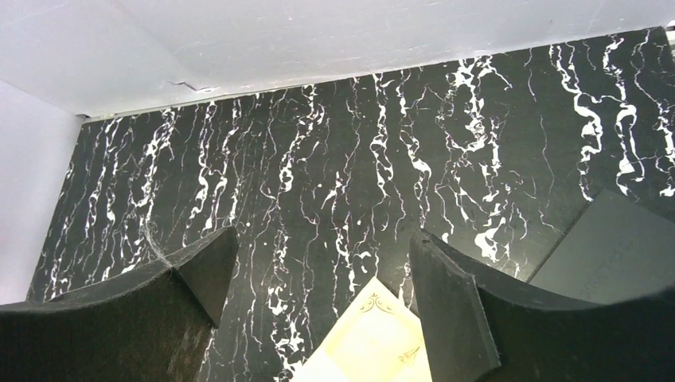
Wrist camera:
Query: how far between the surface at (44, 240) and the letter at (374, 342)
A rough figure will do.
Result: 740mm
Query: What distance is the letter at (374, 342) from the camera at? A rough figure will do.
Result: 430mm
Query: What distance is the surface at (44, 240) from the camera at? A rough figure will do.
Result: 728mm
Query: Tell me the distance from the viewpoint to the surface at (626, 278). A rough figure will do.
Result: 362mm
Query: Do you think the surface at (414, 91) or the surface at (119, 359) is closer to the camera?
Result: The surface at (119, 359)
Query: Is the surface at (289, 269) or the surface at (536, 276) the nearer one?
Result: The surface at (536, 276)
